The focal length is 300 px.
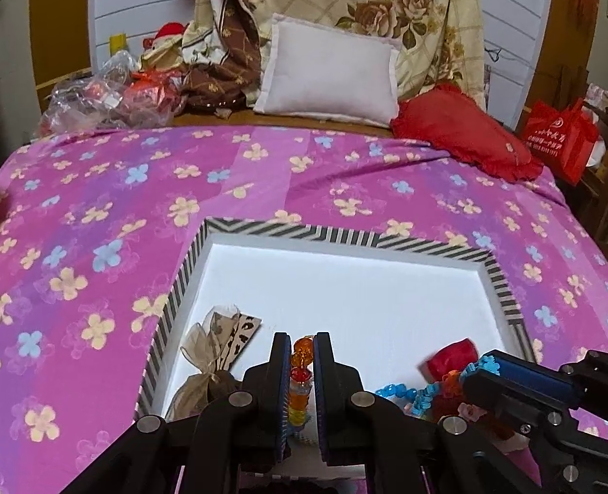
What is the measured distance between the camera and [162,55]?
69.7cm

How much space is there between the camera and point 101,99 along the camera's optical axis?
62.7 centimetres

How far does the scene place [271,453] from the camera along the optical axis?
0.063 m

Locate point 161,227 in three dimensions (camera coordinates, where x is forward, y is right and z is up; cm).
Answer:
(32.2, -16.7, 2.5)

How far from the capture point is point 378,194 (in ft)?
1.402

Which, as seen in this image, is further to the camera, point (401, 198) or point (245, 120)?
point (245, 120)

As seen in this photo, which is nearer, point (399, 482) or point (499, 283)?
point (399, 482)

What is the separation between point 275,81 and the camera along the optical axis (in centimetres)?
73.1

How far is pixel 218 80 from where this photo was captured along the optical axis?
2.234ft

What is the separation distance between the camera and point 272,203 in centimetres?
36.3

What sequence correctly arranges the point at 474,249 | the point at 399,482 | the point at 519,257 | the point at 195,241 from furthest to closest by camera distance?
the point at 519,257
the point at 474,249
the point at 195,241
the point at 399,482

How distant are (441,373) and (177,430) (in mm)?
201

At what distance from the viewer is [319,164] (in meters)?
0.466

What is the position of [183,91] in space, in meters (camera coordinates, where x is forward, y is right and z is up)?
(0.692, -0.329, 0.434)

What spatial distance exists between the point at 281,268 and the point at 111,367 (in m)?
0.189

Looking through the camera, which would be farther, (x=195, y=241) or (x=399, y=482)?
(x=195, y=241)

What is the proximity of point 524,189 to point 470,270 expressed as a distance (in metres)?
0.422

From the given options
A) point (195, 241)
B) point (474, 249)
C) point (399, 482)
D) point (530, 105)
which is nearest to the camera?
point (399, 482)

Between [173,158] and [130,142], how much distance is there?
160 millimetres

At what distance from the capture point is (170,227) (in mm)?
322

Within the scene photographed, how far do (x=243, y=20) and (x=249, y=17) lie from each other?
20 millimetres

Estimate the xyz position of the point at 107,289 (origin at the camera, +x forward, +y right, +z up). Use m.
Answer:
(0.255, -0.202, -0.041)

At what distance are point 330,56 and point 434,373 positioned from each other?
0.837 meters
